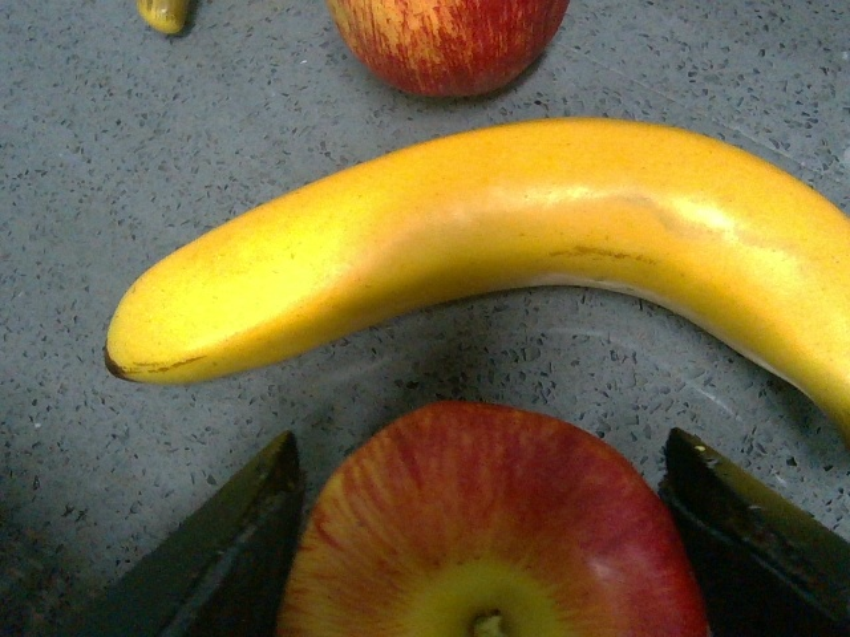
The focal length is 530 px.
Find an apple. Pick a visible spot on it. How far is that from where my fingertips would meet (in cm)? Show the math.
Where the fingertips would meet: at (478, 422), depth ≈ 10.2 cm
Apple: at (492, 531), depth ≈ 7.2 cm
Ahead = object depth - fingertip depth = 7.2 - 10.2 = -3.0 cm
Right of the fingertips ≈ -0.1 cm
Down from the fingertips ≈ 1.0 cm
Total distance = √(ahead² + right² + down²) = √((-3.0)² + (-0.1)² + 1.0²) = 3.2 cm
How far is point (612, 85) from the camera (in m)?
0.167
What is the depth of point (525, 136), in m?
0.119
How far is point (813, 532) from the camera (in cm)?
6.8
